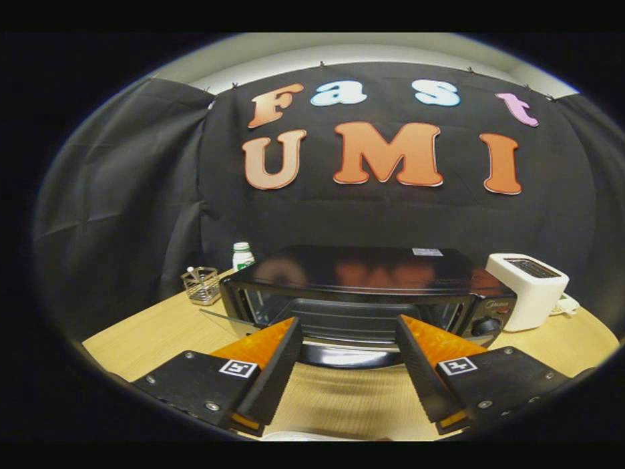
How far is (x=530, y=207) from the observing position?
461 millimetres

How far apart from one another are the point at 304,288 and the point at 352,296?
0.177 feet

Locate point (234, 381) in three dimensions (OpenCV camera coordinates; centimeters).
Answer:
(-3.6, 6.6, 6.5)

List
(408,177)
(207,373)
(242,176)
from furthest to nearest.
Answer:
(242,176) > (408,177) > (207,373)

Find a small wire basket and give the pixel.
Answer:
(202, 284)

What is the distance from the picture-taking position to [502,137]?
44.5 cm

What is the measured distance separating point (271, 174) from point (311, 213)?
234 millimetres

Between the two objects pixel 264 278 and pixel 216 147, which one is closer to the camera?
pixel 264 278

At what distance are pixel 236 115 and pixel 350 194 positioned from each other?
2.181 feet

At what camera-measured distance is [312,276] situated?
11.01 inches

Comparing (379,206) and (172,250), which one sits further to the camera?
(172,250)

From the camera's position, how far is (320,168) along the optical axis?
0.712 meters

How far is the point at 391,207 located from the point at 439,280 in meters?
0.468

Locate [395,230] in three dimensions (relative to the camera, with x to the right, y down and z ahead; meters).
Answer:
(0.266, -0.016, 0.669)

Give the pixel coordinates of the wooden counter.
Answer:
(136, 344)

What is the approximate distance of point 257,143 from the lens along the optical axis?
0.778 m

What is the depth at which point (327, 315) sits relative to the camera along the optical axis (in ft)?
1.203

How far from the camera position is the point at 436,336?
0.330 ft

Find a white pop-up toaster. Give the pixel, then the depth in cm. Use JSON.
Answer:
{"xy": [527, 289], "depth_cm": 22.9}

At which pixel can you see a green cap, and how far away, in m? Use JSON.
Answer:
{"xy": [242, 255], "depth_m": 0.541}

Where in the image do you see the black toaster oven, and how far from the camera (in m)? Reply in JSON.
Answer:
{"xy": [363, 290], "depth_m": 0.221}

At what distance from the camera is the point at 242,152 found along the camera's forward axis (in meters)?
0.820
